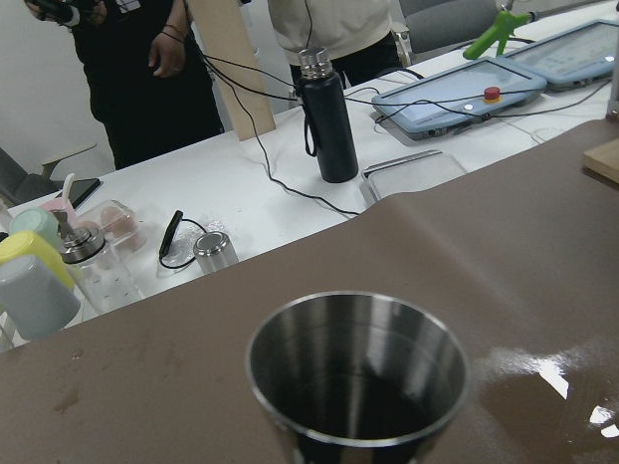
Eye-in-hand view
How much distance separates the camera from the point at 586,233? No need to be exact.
0.45 metres.
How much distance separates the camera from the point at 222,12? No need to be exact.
0.95 metres.
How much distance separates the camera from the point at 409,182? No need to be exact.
0.72 metres.
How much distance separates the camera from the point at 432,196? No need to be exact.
0.55 metres.
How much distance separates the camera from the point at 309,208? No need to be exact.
0.79 metres.
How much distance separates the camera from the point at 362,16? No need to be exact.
1.36 metres.
